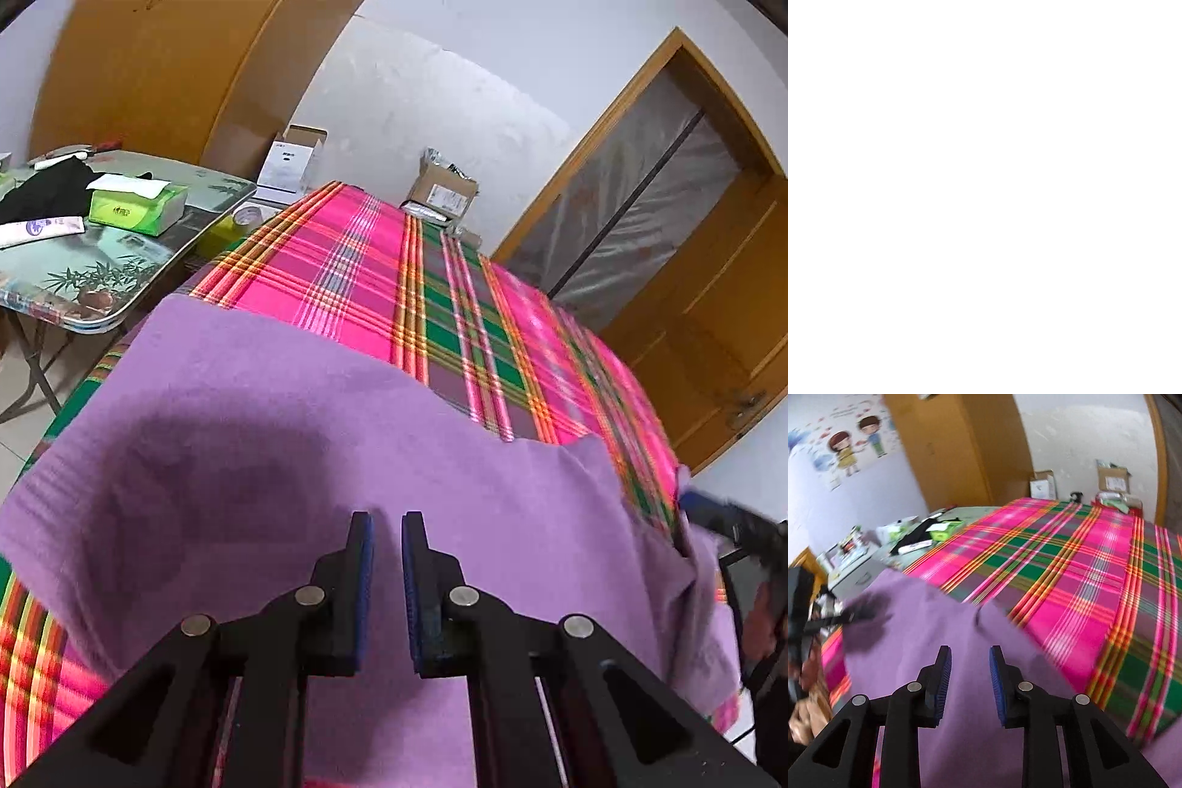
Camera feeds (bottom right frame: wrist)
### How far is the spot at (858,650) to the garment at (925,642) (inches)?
4.5 inches.

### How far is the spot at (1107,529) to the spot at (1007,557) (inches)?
10.0 inches.

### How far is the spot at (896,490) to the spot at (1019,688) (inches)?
66.5 inches.

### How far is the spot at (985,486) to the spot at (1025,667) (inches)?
41.7 inches.

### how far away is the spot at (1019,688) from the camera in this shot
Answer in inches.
2.9 inches.

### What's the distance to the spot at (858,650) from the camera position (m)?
0.218 metres.

